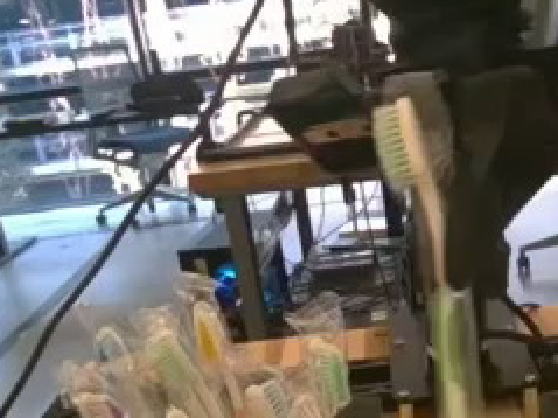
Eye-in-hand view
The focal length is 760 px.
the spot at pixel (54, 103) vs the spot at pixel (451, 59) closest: spot at pixel (451, 59)
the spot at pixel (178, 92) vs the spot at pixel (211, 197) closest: spot at pixel (211, 197)
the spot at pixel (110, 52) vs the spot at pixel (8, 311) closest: spot at pixel (8, 311)
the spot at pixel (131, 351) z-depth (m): 0.39
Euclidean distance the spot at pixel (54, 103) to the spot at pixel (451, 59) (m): 4.59
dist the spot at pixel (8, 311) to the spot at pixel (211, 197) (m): 2.22
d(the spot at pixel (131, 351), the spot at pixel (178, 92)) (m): 4.01
